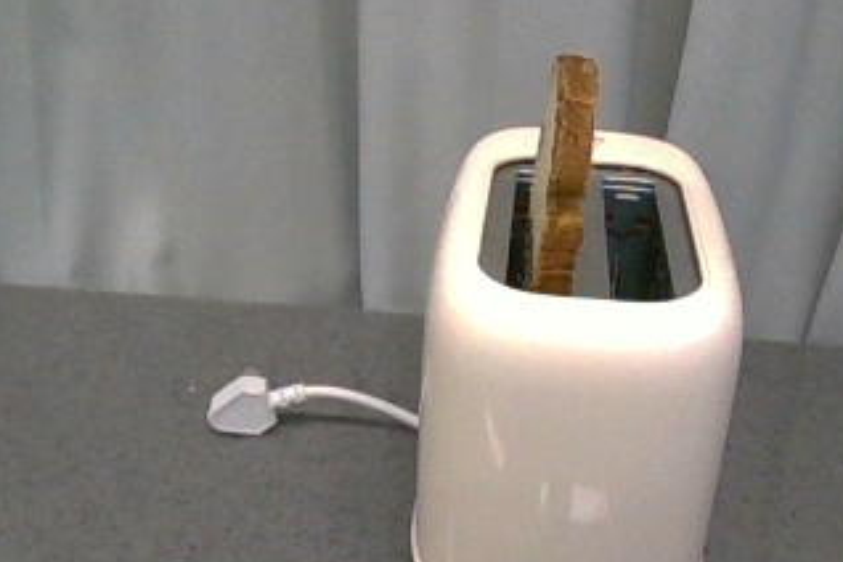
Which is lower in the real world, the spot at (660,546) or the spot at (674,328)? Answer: The spot at (660,546).
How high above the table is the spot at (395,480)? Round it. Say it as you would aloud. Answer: Zero centimetres.
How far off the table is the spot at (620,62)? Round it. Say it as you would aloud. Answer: Eighteen centimetres.
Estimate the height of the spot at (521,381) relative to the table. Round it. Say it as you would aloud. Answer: Fourteen centimetres.
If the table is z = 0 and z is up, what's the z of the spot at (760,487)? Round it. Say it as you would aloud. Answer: Zero centimetres.
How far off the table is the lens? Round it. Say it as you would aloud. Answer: Thirty-five centimetres.
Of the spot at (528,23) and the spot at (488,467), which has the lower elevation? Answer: The spot at (488,467).
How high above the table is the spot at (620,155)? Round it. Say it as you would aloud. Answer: Seventeen centimetres.
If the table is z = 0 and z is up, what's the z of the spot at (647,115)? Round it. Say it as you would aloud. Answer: Fifteen centimetres.
